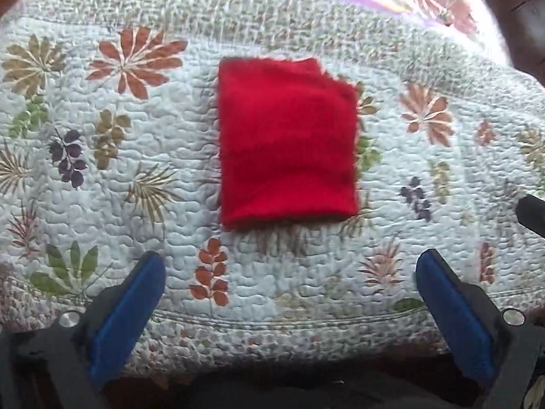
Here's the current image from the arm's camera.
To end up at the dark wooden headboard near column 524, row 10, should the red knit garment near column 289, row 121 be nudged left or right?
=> right
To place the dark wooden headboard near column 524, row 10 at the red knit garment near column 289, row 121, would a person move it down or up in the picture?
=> down
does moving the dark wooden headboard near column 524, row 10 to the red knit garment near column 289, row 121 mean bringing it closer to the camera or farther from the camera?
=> closer
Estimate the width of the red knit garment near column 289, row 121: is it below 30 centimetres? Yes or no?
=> yes
